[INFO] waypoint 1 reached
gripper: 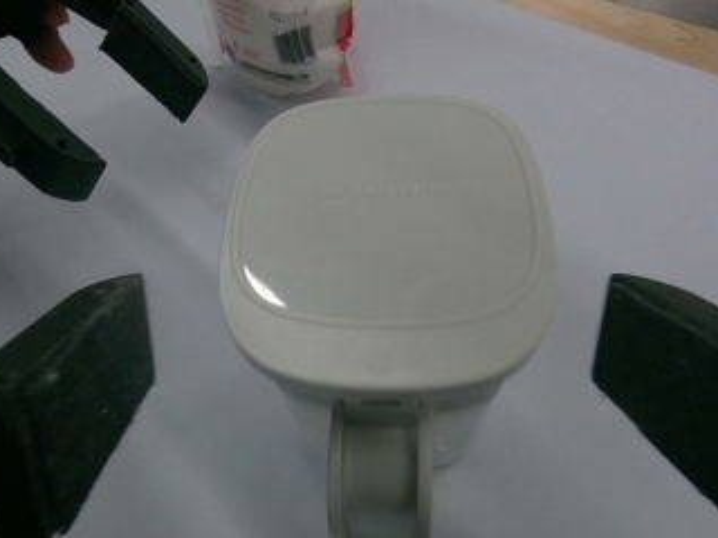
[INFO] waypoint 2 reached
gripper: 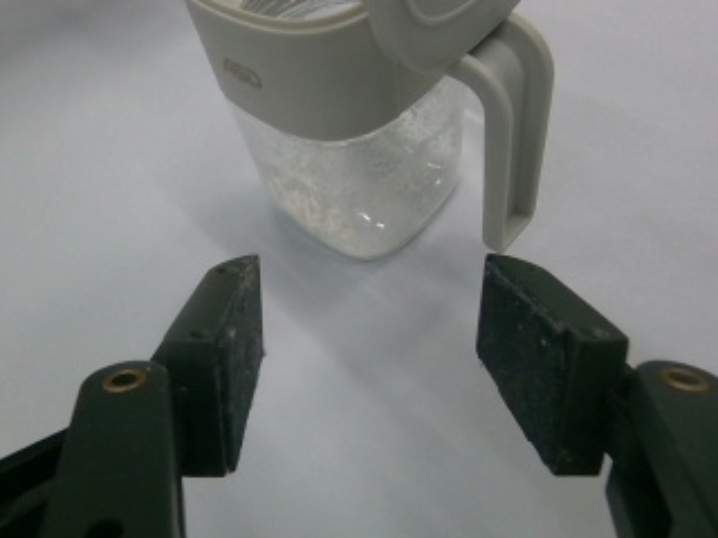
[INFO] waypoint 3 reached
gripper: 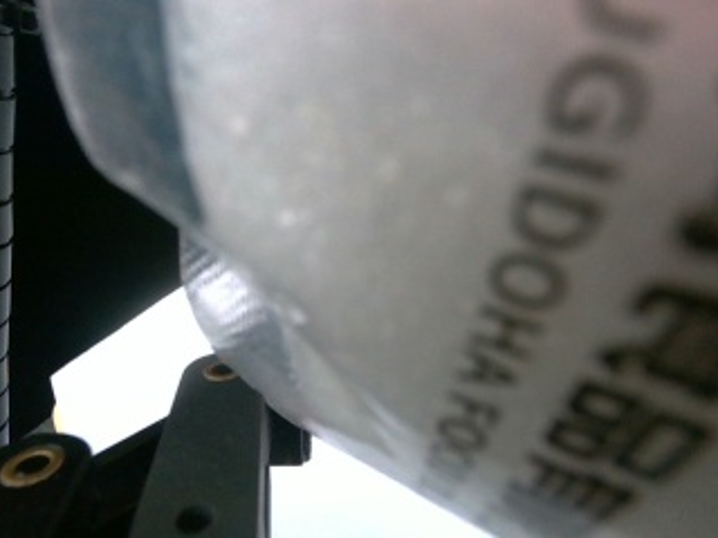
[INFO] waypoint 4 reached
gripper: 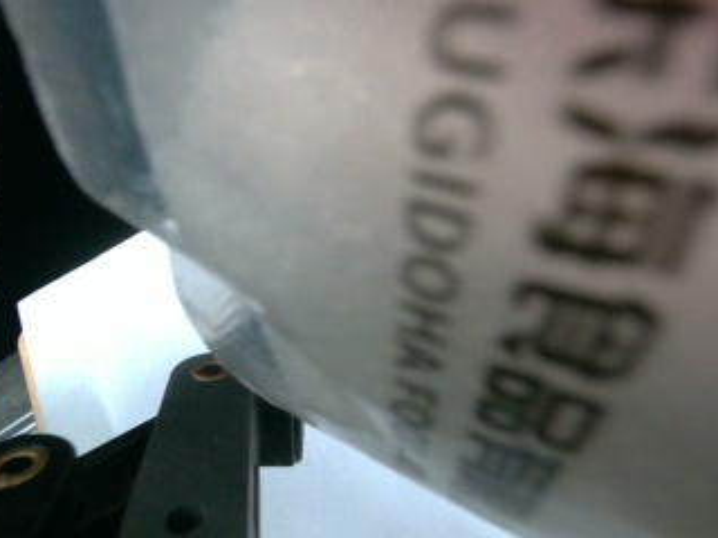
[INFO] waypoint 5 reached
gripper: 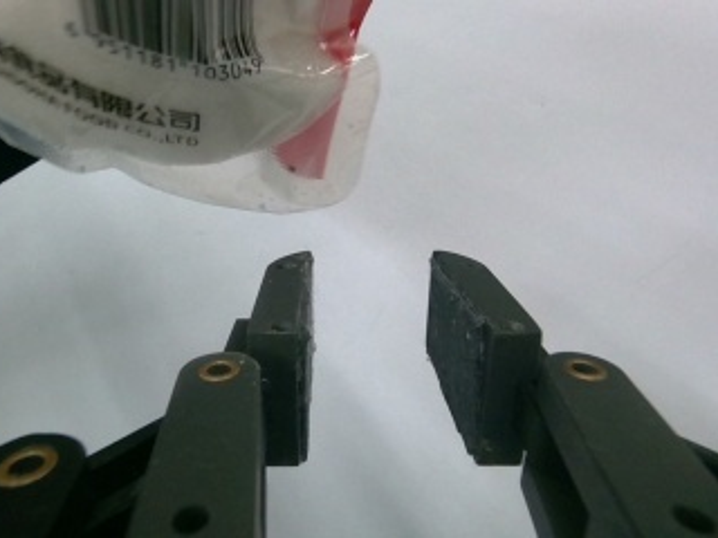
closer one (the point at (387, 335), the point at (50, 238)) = the point at (387, 335)
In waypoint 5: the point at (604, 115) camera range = 24.7 centimeters
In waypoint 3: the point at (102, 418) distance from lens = 33.4 centimeters
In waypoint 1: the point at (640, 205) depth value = 25.7 centimeters
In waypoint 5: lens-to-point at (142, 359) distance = 21.9 centimeters
